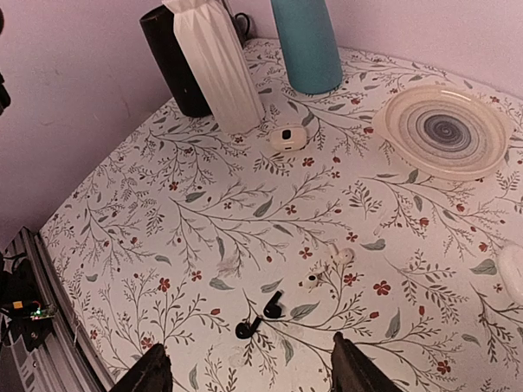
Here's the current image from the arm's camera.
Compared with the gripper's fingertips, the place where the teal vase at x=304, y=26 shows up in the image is higher.
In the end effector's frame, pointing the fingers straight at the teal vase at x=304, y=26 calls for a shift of 85 mm to the right and 167 mm up.
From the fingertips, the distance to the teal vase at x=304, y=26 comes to 431 mm.
